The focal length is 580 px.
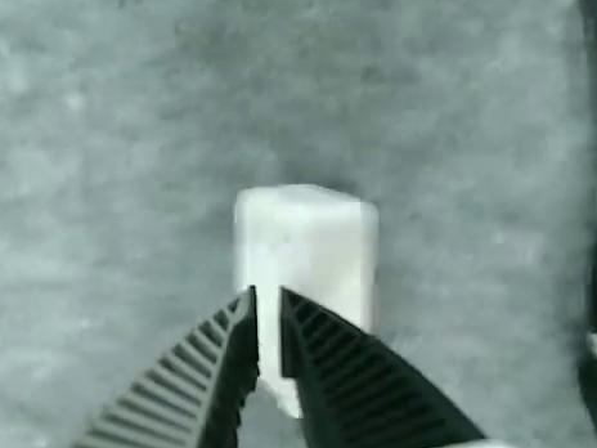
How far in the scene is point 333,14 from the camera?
146mm

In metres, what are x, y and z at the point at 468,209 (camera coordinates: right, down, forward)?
(0.047, -0.004, 0.159)

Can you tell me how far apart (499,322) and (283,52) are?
9.7 cm

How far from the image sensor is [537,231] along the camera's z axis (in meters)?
0.16

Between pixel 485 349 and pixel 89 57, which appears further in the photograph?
pixel 485 349

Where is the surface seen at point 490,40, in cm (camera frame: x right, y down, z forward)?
(5.1, -4.8, 15.0)

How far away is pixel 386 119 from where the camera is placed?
0.15 meters

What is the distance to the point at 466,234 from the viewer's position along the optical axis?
0.16 m

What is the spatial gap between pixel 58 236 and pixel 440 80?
107mm

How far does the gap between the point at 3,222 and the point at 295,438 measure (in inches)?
3.83

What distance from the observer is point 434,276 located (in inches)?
6.37

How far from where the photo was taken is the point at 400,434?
0.08 m

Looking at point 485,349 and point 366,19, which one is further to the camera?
point 485,349

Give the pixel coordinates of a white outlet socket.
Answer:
(304, 245)

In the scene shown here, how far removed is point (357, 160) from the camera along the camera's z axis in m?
0.15

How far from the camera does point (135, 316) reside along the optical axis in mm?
157

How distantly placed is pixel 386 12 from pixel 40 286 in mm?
114
